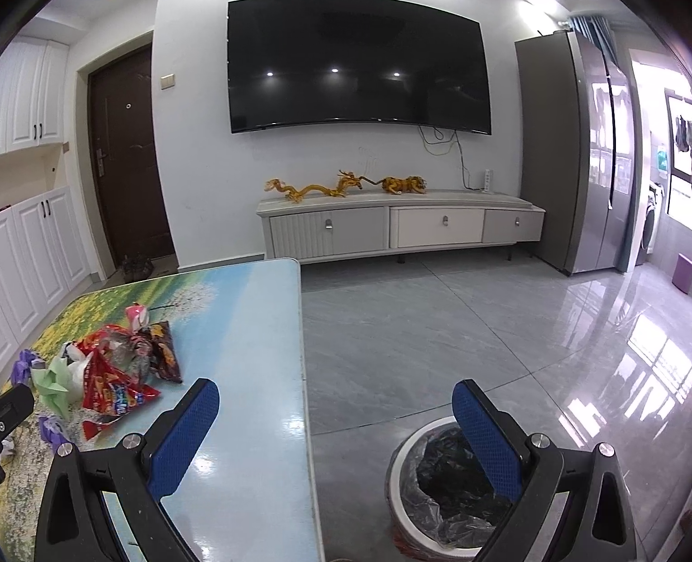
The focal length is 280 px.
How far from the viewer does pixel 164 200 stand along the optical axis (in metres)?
1.342

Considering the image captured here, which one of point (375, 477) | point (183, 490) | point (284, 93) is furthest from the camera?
point (284, 93)

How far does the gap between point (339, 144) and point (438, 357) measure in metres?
1.201

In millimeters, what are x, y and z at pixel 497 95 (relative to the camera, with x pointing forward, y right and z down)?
(1412, 1059, -1322)

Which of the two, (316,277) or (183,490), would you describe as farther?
(316,277)

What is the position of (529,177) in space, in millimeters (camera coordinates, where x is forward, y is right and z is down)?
(1630, 1357, -794)

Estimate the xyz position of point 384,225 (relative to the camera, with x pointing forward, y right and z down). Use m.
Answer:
(1.380, 0.194, -0.283)

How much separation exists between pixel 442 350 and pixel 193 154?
1.571 metres

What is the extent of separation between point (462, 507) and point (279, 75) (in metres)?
1.767

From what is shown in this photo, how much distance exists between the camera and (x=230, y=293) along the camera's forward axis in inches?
15.73

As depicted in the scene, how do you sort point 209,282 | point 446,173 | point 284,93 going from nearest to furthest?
point 209,282, point 284,93, point 446,173

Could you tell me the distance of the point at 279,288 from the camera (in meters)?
0.408

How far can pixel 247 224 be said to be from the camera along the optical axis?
1.520 metres

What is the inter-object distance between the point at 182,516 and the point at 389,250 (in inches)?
55.95

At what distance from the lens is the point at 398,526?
251mm

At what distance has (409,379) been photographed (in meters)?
0.824

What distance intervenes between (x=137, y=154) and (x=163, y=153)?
844 millimetres

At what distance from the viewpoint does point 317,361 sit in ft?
3.005

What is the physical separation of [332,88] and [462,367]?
1.432 meters

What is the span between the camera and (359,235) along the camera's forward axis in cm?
137.4

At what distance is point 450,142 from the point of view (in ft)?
5.007

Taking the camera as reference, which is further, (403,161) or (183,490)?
(403,161)

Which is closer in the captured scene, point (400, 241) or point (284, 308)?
point (284, 308)
